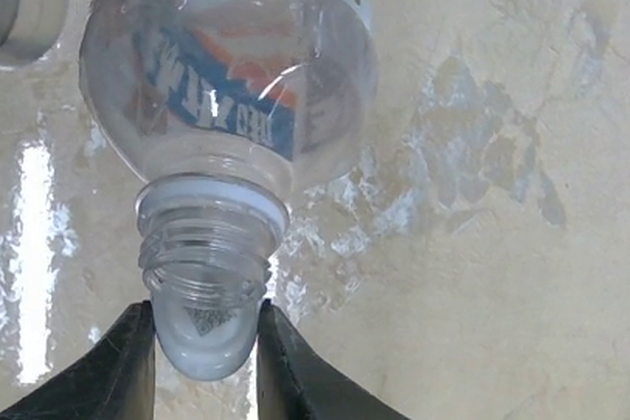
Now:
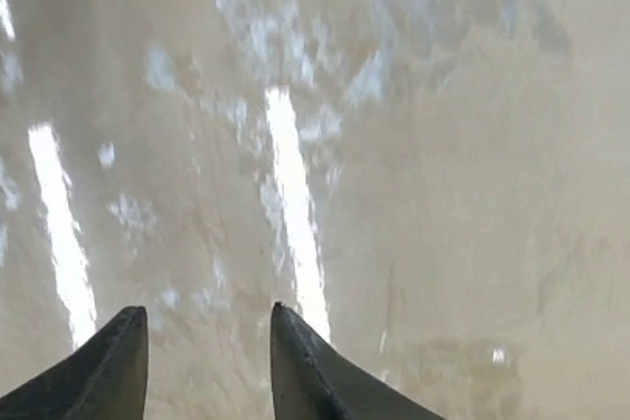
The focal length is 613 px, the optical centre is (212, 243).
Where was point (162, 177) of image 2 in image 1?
hidden
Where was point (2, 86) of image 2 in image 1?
[85, 148]
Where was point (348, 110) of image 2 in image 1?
[375, 234]
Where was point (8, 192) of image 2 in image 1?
[67, 241]
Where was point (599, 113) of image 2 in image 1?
[579, 281]
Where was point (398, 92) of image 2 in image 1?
[419, 228]
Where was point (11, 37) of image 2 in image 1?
hidden
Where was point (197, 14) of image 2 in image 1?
hidden
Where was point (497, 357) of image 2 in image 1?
out of view
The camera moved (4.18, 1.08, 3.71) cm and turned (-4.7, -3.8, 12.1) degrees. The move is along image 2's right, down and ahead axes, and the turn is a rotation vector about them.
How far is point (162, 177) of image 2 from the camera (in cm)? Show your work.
Same point in image 1: hidden, so can't triangulate
Estimated depth ≈ 29.9 cm
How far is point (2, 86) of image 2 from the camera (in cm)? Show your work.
Same point in image 1: (85, 148)
Lens distortion: small
Corrected for the turn = (85, 148) rotated by (4.7, 3.8, -12.1) degrees = (103, 122)
Parallax in x = 103 − 2 = 101 px
Pixels from centre = 103 − 212 = -109 px
Depth = (focal length × move right − pixels from centre × move ahead) ÷ parallax = (613 × 4.18 − (-109) × 3.71) ÷ 101 = (2562.34 − (-404.39)) ÷ 101 = 2966.73 ÷ 101 = 29.4 cm
